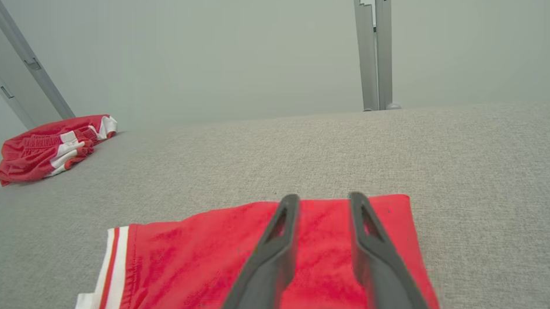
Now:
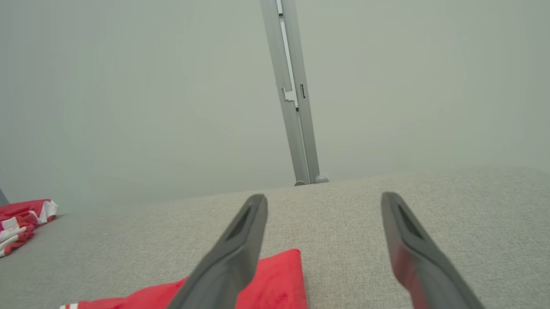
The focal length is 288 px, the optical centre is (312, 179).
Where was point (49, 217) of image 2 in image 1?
[108, 133]
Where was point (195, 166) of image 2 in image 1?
[252, 87]
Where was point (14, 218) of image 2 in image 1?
[72, 133]
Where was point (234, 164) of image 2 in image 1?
[295, 86]
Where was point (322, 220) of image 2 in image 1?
[420, 153]
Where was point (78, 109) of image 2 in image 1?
[130, 19]
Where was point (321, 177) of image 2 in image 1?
[393, 105]
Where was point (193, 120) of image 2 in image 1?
[250, 32]
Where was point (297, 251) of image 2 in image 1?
[403, 192]
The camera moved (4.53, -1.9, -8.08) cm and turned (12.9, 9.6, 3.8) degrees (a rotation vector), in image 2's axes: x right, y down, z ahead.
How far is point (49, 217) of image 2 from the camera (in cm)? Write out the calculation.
In image 1: (108, 133)
Lens distortion: too large to triangulate
Depth ≈ 55.2 cm
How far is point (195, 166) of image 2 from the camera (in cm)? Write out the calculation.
In image 1: (252, 87)
Lens distortion: small
With the camera's turn undone = (252, 87) rotated by (-12.9, -9.6, -3.8) degrees = (199, 158)
Parallax in y = 158 - 166 = -8 px, too small to triangulate
Depth ≈ 83.3 cm
